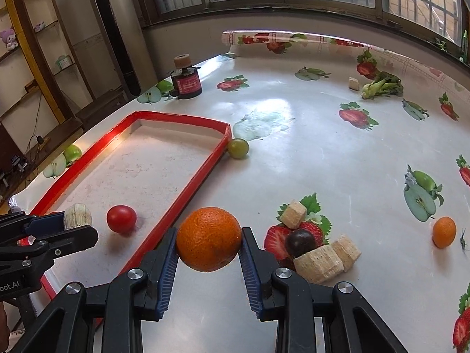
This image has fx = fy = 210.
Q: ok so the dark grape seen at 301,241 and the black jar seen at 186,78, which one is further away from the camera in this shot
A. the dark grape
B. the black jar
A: B
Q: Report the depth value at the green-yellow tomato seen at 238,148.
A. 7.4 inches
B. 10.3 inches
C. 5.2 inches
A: B
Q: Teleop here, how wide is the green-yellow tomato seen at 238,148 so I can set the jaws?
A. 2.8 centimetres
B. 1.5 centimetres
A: A
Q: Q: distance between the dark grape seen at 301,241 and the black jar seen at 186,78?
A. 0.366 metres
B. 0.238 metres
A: A
